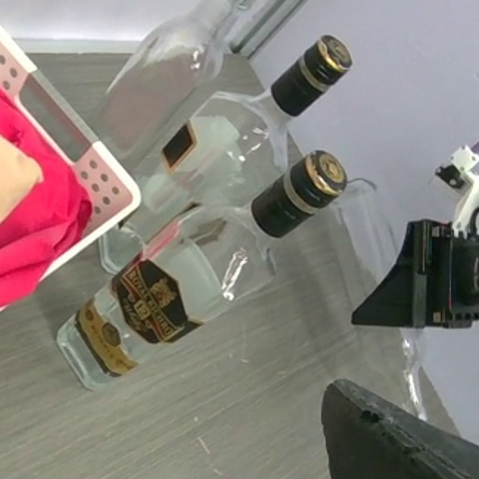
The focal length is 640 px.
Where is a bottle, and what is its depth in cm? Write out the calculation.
Location: (199, 270)
Opposite edges: (175, 218), (230, 306)
Apparent size = sqrt((230 - 175)**2 + (306 - 218)**2) = 104 px
True size ~ 6.6 cm
Depth = focal length * true size / apparent size = 640 * 6.6 / 104 = 40.6 cm
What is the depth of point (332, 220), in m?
0.83
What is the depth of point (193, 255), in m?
0.40
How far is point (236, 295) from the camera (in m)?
0.40
